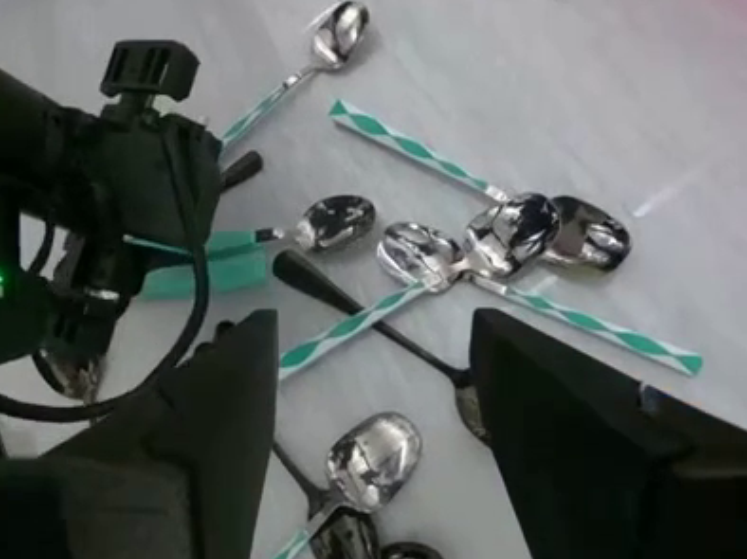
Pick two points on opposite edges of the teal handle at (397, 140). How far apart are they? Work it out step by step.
True size ≈ 12.9 cm
Edges: (331, 108), (508, 196)
Size in pixels = √((508 - 331)² + (196 - 108)²) = 198 px
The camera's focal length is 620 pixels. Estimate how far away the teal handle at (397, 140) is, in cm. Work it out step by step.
Depth = focal length · true size / size in pixels = 620 · 12.9 / 198 = 40.4 cm
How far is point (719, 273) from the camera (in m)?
0.32
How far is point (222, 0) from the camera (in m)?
0.48
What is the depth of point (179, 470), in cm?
5.6
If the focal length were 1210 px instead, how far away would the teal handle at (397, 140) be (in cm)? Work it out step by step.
Depth = focal length · true size / size in pixels = 1210 · 12.9 / 198 = 78.8 cm
